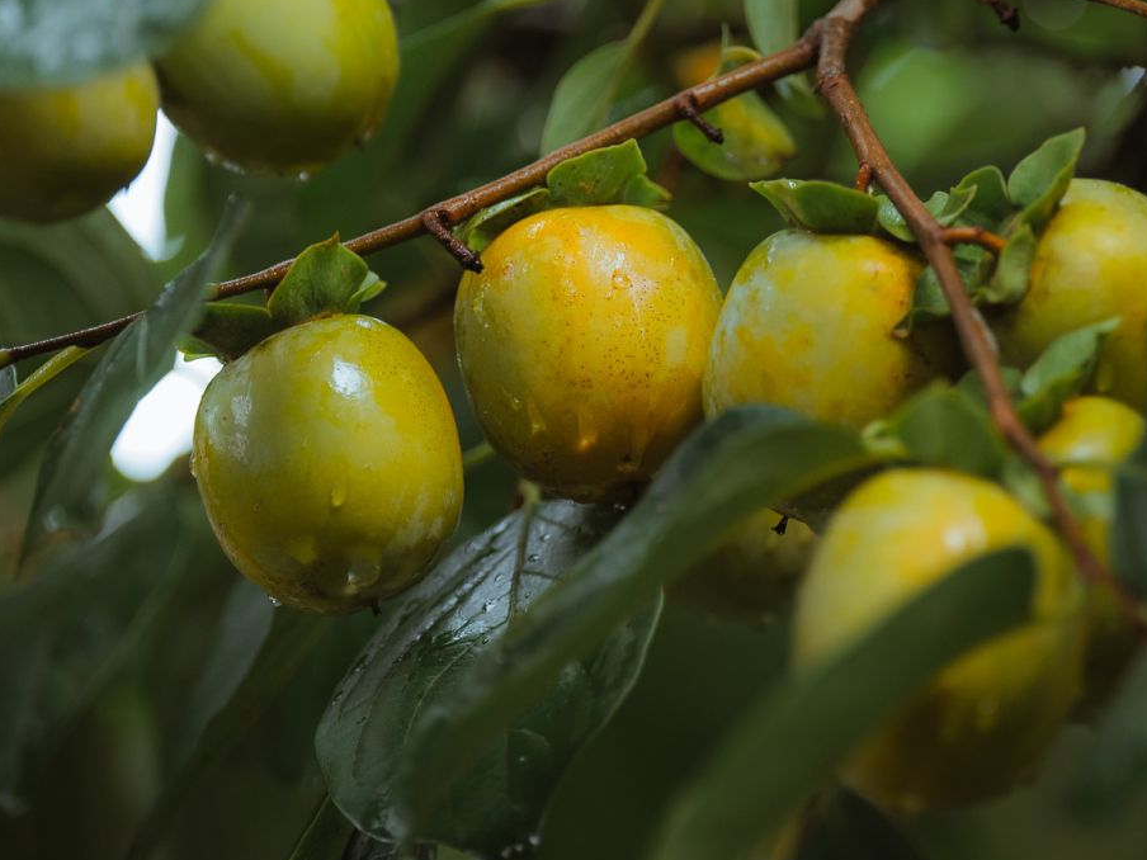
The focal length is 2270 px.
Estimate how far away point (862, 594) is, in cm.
34.2
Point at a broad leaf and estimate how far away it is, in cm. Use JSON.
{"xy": [445, 661], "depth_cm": 45.3}
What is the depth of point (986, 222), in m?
0.43
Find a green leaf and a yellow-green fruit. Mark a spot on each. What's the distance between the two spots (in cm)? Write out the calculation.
Green leaf: pixel (621, 581), depth ~ 35.5 cm
Yellow-green fruit: pixel (983, 681), depth ~ 34.0 cm
Gap in the image plane ~ 5.6 cm
Depth gap = 35.5 - 34.0 = 1.5 cm
Distance = sqrt(gap in the image plane**2 + depth gap**2) = sqrt(5.6**2 + 1.5**2) = 5.8 cm
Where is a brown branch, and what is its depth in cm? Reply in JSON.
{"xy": [1115, 1], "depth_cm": 46.1}
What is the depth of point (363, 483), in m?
0.42
